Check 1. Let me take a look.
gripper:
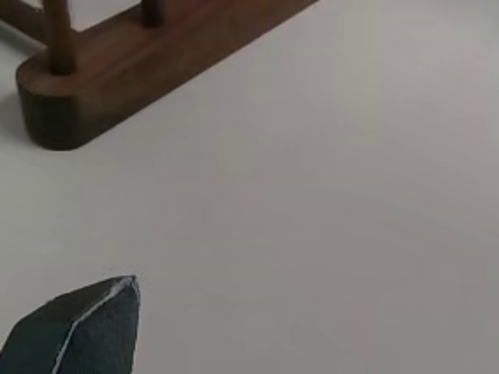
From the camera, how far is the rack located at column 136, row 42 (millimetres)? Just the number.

228

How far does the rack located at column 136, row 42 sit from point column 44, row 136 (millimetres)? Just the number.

42

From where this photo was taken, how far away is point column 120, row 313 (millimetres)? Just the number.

96

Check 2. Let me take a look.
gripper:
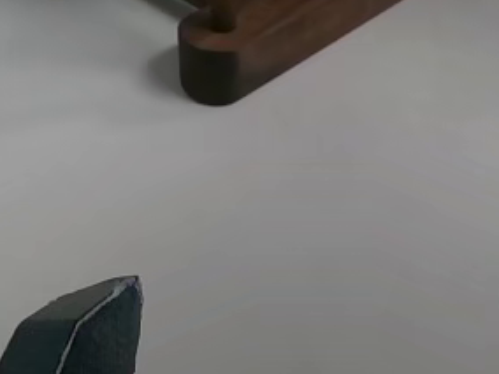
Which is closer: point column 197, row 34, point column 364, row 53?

point column 197, row 34

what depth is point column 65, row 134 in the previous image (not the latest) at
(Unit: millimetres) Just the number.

215

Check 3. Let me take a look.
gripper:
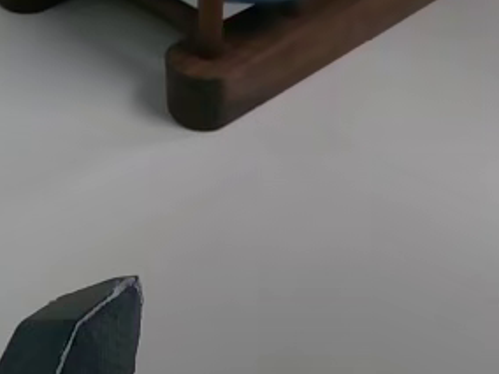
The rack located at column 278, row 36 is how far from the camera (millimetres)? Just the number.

237

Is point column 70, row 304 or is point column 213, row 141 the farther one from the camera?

point column 213, row 141

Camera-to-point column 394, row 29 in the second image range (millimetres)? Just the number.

270

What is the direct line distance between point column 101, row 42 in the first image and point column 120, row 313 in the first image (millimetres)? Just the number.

148

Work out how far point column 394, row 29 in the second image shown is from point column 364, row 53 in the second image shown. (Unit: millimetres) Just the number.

22

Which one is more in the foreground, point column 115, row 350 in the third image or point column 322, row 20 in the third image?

point column 115, row 350 in the third image

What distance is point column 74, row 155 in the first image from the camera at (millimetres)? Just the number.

220

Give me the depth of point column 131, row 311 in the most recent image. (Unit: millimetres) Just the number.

100

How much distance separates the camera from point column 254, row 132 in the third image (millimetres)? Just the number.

234

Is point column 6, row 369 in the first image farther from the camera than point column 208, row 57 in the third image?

No.

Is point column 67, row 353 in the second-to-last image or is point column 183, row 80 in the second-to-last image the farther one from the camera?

point column 183, row 80 in the second-to-last image

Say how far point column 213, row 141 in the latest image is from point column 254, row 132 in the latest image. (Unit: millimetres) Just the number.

14

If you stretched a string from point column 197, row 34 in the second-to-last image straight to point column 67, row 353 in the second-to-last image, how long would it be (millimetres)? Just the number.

163

